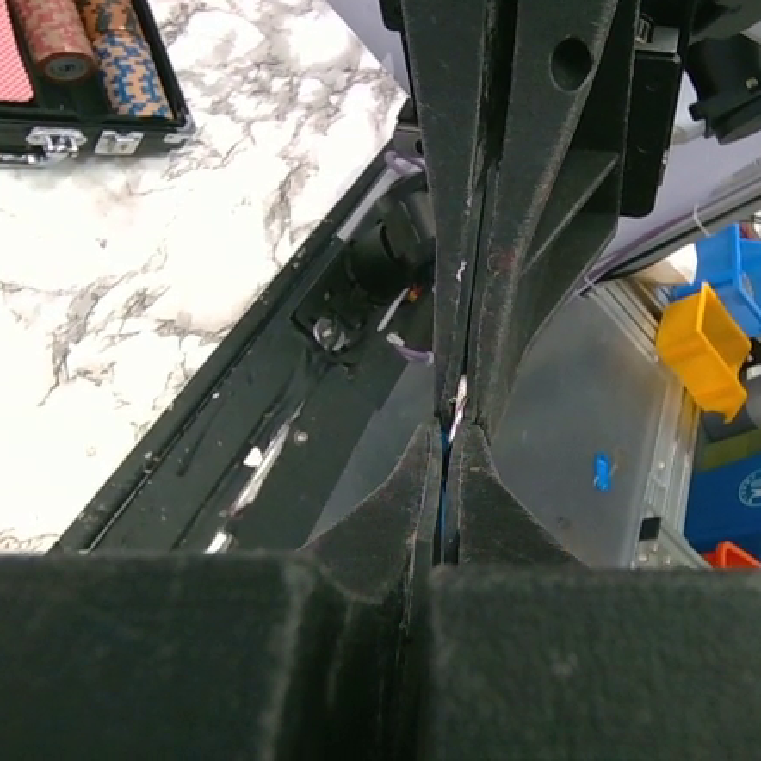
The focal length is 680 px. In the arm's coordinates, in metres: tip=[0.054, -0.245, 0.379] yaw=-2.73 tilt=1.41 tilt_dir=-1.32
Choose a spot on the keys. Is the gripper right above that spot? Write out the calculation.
Keys: pixel (460, 395)
Going straight down, the gripper lands at: (26, 598)
Offset right in the picture ~ -0.005 m (as if seen from straight overhead; perspective puts the point's pixel right of the landing spot)
Offset up in the picture ~ 0.006 m
Picture right, in the arm's axes = (cos(yaw), sin(yaw)) = (cos(-2.73), sin(-2.73)) = (-0.916, -0.400)
Picture up, in the arm's axes = (-sin(yaw), cos(yaw)) = (0.400, -0.916)
Move = offset right * picture right + offset up * picture up = -0.005 * (-0.916, -0.400) + 0.006 * (0.400, -0.916) = (0.007, -0.003) m
New position = tip + move = (0.054, -0.245) + (0.007, -0.003) = (0.061, -0.248) m
Distance to move = sqrt(0.007**2 + (-0.003)**2) = 0.008 m
Lined up (within 0.02 m)? 0.008 < 0.02, so yes
